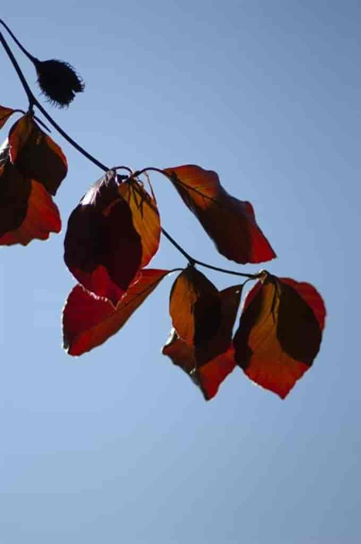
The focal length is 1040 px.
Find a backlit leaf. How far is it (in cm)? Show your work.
Position in the image: (103, 241)
Edges: (101, 178), (106, 297)
Size in pixels = √((106 - 101)² + (297 - 178)²) = 119 px
Physical size ≈ 6.6 cm
Distance from the camera = focal length · physical size / size in pixels = 1040 · 6.6 / 119 = 57.7 cm
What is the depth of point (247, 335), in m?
0.629
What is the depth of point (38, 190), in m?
0.638
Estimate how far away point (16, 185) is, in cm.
62.6
